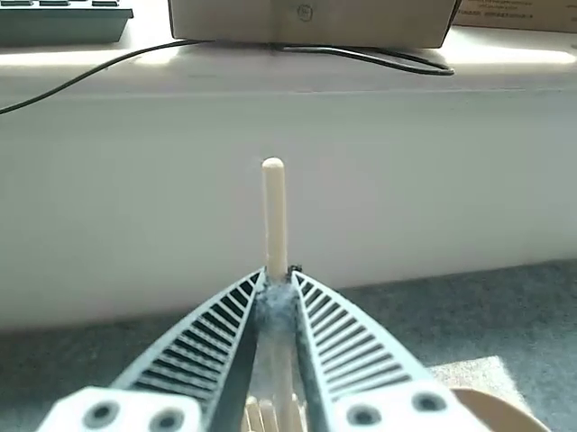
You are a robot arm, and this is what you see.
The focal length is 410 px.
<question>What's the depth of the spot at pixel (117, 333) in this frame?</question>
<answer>approx. 41.5 centimetres</answer>
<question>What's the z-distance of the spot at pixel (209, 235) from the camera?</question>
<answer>approx. 38.4 centimetres</answer>
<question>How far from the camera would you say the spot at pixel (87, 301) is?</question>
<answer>approx. 40.5 centimetres</answer>
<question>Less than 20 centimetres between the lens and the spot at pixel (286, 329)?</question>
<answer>yes</answer>
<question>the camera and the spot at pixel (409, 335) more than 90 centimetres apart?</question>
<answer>no</answer>
